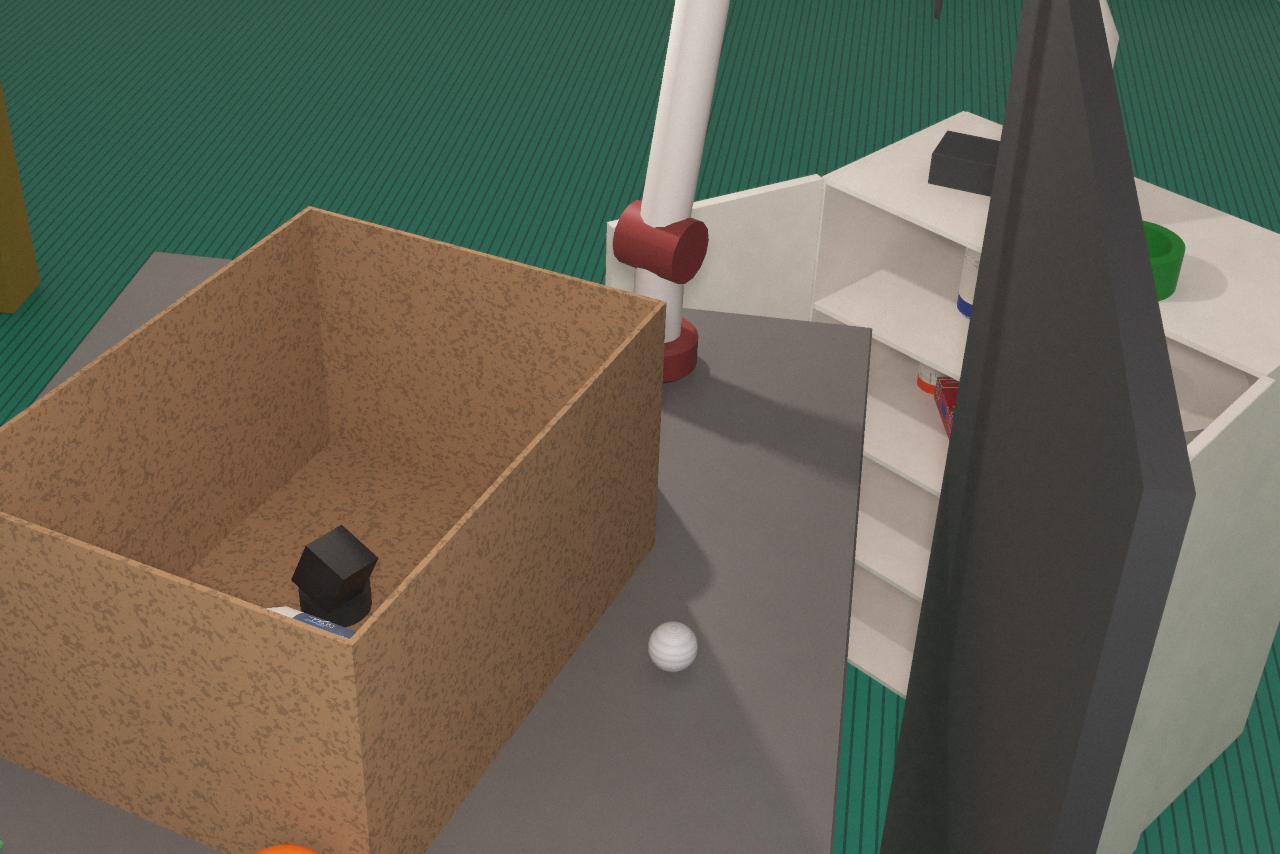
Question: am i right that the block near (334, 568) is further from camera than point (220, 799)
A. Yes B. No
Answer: A

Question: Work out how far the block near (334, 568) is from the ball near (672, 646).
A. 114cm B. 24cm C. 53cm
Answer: B

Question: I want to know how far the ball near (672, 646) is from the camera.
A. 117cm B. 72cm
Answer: A

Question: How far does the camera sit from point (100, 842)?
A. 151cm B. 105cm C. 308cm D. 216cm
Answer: B

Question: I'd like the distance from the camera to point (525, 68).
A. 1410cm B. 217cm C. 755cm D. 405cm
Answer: D

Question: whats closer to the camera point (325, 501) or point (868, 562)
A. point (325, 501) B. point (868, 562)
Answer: A

